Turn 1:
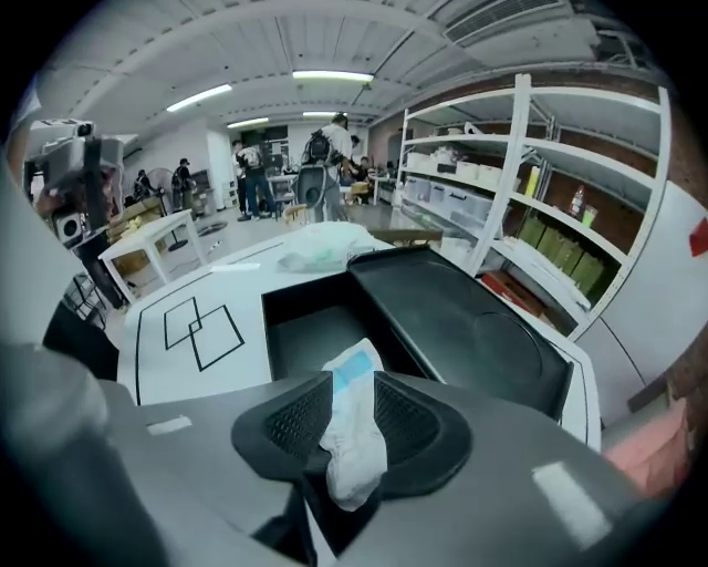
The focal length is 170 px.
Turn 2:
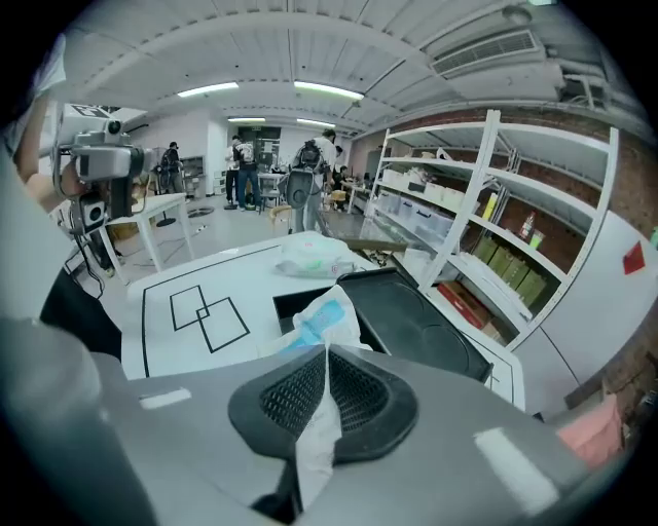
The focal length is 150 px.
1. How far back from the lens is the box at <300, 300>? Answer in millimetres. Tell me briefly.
240 millimeters or so.
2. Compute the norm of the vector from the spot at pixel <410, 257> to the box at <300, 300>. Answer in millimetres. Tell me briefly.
Looks like 1826 millimeters.
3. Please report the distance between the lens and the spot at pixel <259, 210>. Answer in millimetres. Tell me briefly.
Estimated at 2976 millimeters.
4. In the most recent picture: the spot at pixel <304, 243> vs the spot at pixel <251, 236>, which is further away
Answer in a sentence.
It would be the spot at pixel <251, 236>.
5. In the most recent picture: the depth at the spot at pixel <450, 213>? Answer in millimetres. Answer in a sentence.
The camera is 1471 millimeters from the spot at pixel <450, 213>.
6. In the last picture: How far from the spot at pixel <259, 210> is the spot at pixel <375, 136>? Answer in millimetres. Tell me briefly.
~3932 millimeters
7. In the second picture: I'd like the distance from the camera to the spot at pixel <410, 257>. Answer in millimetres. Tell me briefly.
Somewhere near 1737 millimeters.
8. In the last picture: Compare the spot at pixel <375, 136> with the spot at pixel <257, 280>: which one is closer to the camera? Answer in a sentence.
Pretty sure it's the spot at pixel <257, 280>.
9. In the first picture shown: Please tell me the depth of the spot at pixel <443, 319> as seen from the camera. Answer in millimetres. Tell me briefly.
Somewhere near 141 millimeters.
